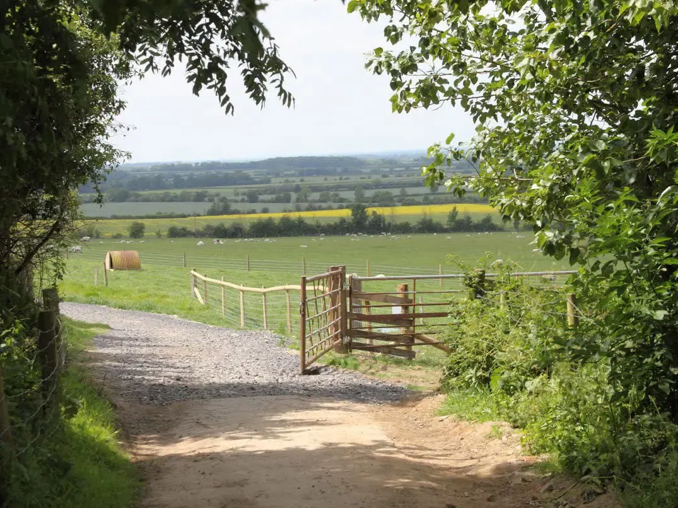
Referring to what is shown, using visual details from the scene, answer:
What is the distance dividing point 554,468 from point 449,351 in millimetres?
5133

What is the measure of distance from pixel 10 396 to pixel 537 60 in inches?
202

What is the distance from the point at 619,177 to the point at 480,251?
1915 inches

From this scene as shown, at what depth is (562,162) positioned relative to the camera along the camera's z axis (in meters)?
7.54

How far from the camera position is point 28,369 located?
6107 mm

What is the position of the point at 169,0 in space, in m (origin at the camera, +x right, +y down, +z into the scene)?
(-0.51, -0.76, 2.47)

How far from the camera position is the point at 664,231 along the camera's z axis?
6234 mm

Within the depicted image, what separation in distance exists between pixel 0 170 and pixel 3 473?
1.88 m

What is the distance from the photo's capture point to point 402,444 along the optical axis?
8675mm

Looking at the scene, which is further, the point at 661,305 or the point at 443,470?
the point at 443,470

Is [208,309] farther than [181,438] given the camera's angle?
Yes

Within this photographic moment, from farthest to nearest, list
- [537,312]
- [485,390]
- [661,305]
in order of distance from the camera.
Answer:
[485,390] > [537,312] > [661,305]

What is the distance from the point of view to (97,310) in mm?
25306

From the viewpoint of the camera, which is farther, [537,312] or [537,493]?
[537,312]

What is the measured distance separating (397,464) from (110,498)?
2.66m

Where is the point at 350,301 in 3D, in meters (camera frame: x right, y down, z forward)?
(0.23, 0.92, 16.25)

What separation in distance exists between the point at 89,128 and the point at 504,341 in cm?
529

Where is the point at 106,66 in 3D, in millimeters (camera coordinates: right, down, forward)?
(-2714, -2193, 9558)

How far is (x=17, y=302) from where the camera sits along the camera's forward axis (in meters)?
5.64

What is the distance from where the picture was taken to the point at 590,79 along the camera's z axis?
7.56m

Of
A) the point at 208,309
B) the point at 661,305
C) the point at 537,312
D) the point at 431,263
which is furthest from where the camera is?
the point at 431,263

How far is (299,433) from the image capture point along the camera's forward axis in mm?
8829

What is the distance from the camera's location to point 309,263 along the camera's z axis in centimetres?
5548
